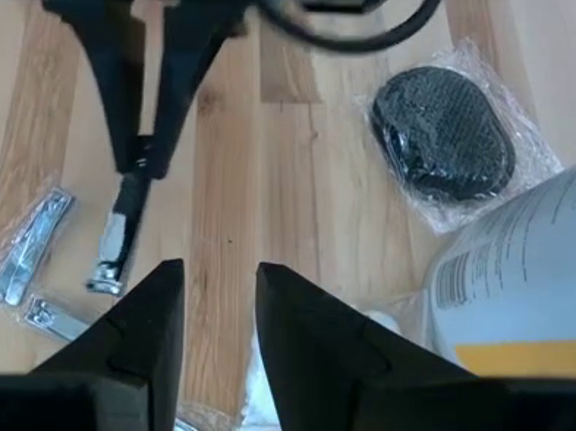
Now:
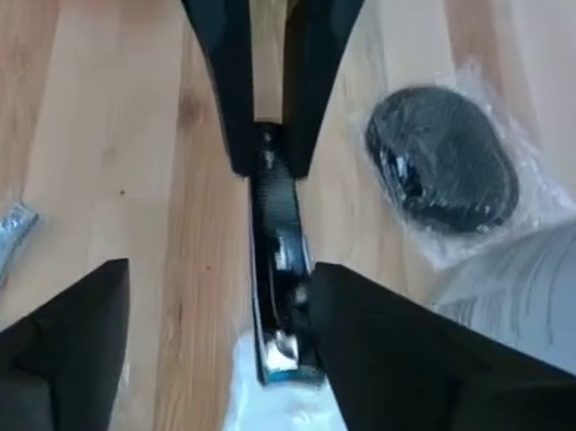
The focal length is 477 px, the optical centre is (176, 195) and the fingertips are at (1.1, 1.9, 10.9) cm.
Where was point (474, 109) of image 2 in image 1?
[471, 86]
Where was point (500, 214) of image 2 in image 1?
[497, 183]
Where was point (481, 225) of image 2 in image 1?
[479, 192]
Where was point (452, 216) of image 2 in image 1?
[451, 185]
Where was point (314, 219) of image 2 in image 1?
[324, 194]
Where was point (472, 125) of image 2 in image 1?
[470, 101]
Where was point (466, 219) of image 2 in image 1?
[465, 187]
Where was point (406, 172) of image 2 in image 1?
[408, 147]
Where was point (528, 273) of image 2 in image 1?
[509, 226]
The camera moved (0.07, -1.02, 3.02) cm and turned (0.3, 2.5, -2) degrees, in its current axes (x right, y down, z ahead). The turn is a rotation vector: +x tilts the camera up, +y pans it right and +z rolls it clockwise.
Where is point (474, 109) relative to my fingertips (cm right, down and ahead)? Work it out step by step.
In image 1: (471, 86)
Lens distortion: small
With the camera's turn undone = (471, 86) rotated by (-0.3, -2.5, 2) degrees = (446, 101)
Disparity in x = 446 - 474 = -28 px
Pixels from centre = 446 - 176 = 270 px
Depth = (focal length * move right - pixels from centre * move ahead) / disparity = (477 * 0.07 - 270 * 3.02) / (-28) = (33.39 - 815.4) / (-28) = -782.01 / (-28) = 27.9 cm
Right of the camera: about 17.6 cm
Down from the camera: about -5.1 cm
From the fingertips = (right, down, depth) - fingertips = (17.6, -5.1, 27.9) - (1.1, 1.9, 10.9) = (16.5, -7.0, 17.0) cm
Would the fingertips close on that exact spot? no
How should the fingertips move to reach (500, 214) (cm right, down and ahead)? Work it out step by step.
In image 1: (497, 183)
Lens distortion: small
With the camera's turn undone = (497, 183) rotated by (-0.3, -2.5, 2) degrees = (468, 196)
Disparity in x = 468 - 500 = -32 px
Pixels from centre = 468 - 176 = 292 px
Depth = (focal length * move right - pixels from centre * move ahead) / disparity = (477 * 0.07 - 292 * 3.02) / (-32) = (33.39 - 881.84) / (-32) = -848.45 / (-32) = 26.5 cm
Right of the camera: about 18.2 cm
Down from the camera: about 1.1 cm
From the fingertips = (right, down, depth) - fingertips = (18.2, 1.1, 26.5) - (1.1, 1.9, 10.9) = (17.1, -0.8, 15.6) cm
Would the fingertips close on that exact spot? no
